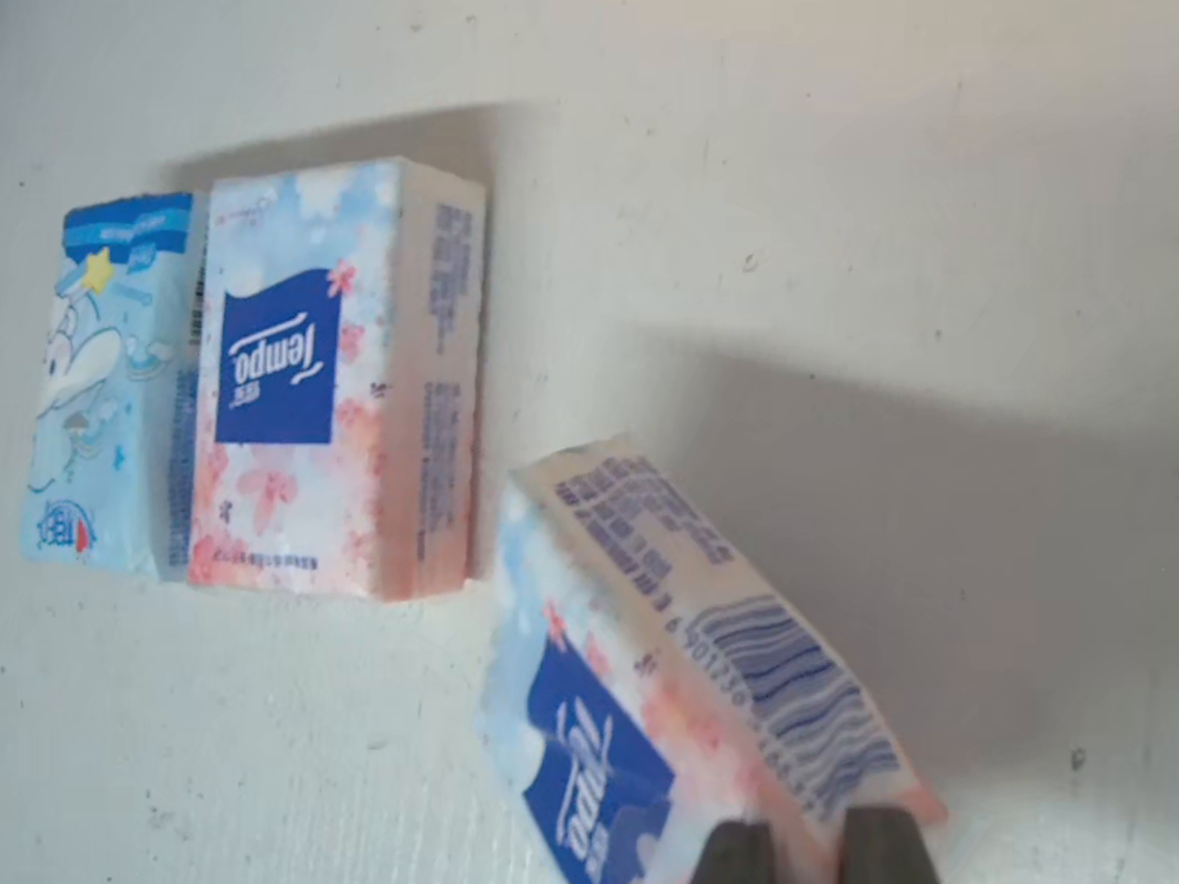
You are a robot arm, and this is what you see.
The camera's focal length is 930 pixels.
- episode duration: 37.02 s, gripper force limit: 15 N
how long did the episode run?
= 37.02 s
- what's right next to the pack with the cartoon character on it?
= A pink and white floral Tempo pack is right beside it.
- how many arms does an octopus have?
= eight
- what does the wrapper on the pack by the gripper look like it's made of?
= thin plastic film
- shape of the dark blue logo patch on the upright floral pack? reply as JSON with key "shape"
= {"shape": "rectangle with a wavy edge"}
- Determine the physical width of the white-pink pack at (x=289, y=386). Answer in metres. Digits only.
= 0.053
